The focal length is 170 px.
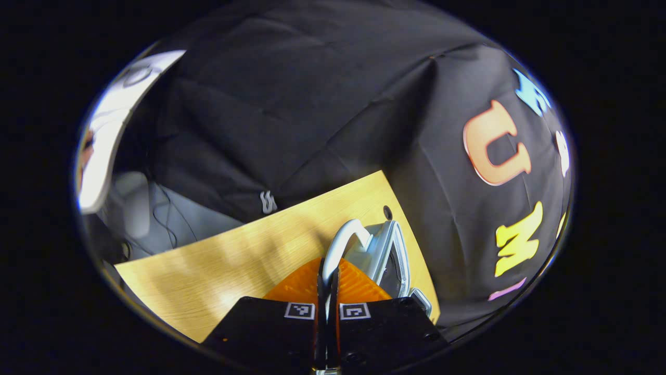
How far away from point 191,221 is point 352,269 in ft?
3.17

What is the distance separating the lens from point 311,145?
2.014 ft

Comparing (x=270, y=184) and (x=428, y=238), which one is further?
(x=270, y=184)

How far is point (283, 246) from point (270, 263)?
0.03m

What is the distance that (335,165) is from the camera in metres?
0.69

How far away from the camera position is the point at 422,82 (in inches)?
16.20

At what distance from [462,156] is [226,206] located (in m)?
1.12

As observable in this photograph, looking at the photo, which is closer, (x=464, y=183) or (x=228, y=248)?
(x=228, y=248)

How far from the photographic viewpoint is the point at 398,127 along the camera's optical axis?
536mm

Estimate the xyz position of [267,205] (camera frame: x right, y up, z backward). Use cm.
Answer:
(-36.3, -9.4, -89.0)

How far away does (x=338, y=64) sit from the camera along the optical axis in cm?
35.6

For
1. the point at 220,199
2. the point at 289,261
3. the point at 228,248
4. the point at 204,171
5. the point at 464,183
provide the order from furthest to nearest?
the point at 220,199
the point at 204,171
the point at 464,183
the point at 289,261
the point at 228,248

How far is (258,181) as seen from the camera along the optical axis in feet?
2.43

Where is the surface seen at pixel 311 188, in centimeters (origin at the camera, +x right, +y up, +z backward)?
(-9.5, 1.1, -79.4)

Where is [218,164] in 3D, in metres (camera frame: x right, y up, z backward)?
(-0.479, 0.127, -0.577)

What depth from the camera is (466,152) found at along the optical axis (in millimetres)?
425

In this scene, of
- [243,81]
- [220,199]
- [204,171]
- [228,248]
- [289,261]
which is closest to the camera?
[228,248]

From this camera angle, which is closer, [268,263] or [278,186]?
[268,263]

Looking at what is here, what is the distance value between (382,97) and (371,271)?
1.927 ft

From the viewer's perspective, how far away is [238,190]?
74.7 centimetres

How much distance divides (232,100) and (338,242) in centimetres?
53.7

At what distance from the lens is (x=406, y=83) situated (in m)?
0.43

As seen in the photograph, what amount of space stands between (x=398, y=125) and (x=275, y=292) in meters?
0.64
